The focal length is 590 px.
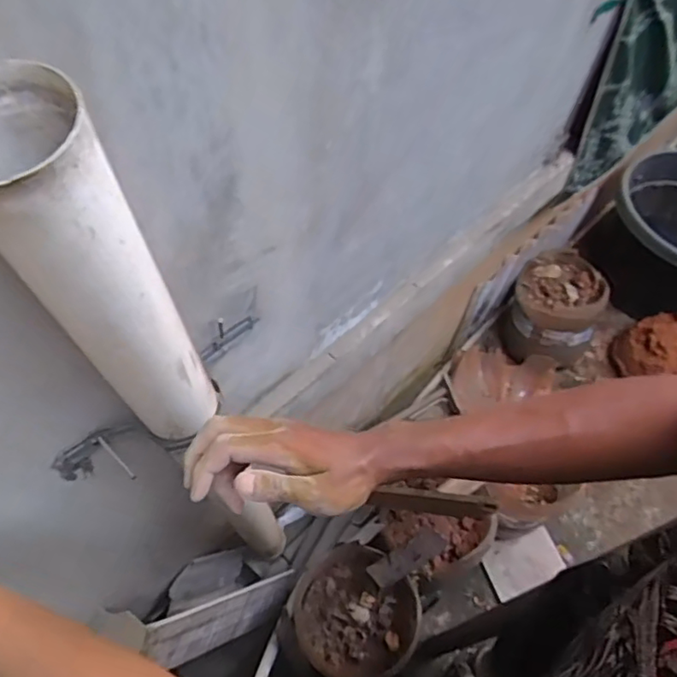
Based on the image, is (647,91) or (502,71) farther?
(647,91)

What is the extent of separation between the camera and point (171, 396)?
0.501m

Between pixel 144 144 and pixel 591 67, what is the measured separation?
896 mm

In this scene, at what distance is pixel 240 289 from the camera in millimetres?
631

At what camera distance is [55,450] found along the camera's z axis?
0.574m

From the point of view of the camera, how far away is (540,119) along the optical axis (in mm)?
1036

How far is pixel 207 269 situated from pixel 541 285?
1.341 metres

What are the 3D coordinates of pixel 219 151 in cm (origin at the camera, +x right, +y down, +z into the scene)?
(-9.3, -14.5, 46.2)

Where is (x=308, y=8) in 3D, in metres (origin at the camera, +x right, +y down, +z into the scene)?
(-0.022, -0.238, 0.429)

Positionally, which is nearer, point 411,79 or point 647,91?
point 411,79

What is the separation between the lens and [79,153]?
28.3 centimetres

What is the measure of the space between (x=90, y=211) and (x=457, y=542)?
116.2cm

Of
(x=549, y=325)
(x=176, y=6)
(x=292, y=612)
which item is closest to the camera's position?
(x=176, y=6)

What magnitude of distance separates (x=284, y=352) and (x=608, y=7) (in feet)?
2.363

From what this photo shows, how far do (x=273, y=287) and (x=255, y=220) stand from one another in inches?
4.95

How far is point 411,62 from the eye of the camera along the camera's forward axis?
0.597 meters

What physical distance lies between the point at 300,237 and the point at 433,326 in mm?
1038

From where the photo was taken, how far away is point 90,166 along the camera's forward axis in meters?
0.296

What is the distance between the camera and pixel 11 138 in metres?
0.325

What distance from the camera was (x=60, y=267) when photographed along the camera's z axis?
1.083ft

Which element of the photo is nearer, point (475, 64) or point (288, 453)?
point (288, 453)

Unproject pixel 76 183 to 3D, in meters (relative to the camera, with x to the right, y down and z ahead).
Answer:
(-0.128, -0.076, 0.291)

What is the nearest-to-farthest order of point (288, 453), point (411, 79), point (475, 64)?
1. point (288, 453)
2. point (411, 79)
3. point (475, 64)
